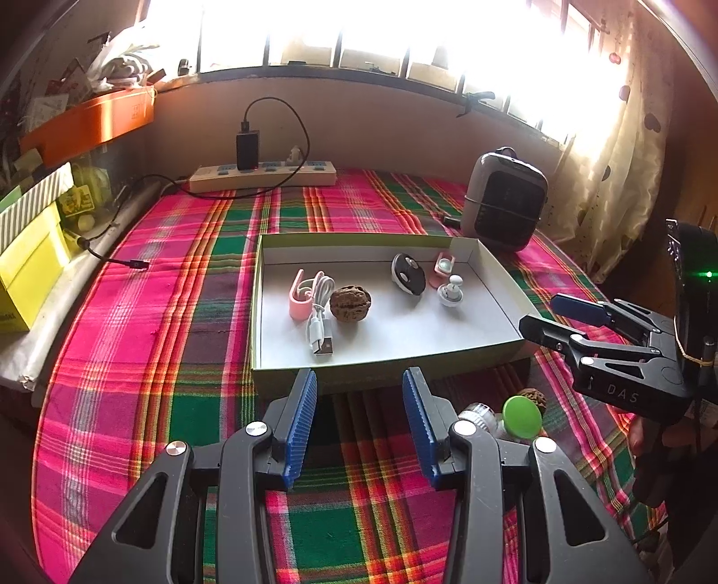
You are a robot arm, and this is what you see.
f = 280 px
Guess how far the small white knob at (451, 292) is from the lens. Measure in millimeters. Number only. 247
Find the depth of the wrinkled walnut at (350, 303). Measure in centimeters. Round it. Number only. 21
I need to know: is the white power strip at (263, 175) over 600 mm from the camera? no
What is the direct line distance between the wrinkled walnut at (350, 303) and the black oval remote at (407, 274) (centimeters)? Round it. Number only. 7
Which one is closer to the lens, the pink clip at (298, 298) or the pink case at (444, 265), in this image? pink clip
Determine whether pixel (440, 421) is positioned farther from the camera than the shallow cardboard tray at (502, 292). no
